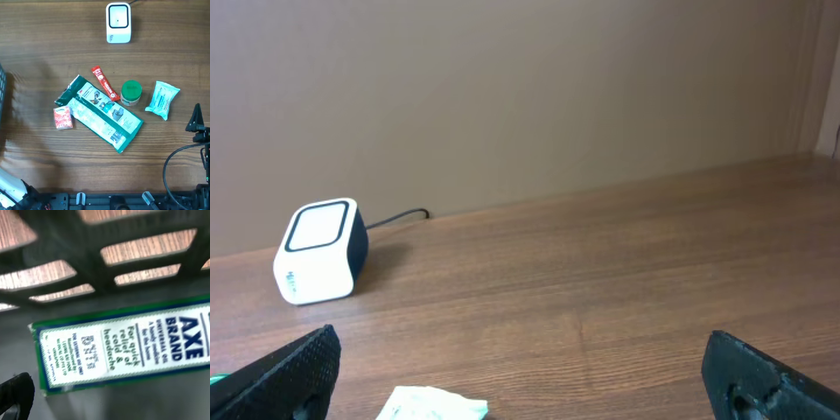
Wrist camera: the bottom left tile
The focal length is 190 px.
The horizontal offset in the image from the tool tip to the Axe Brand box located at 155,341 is 0.01 metres to the right.
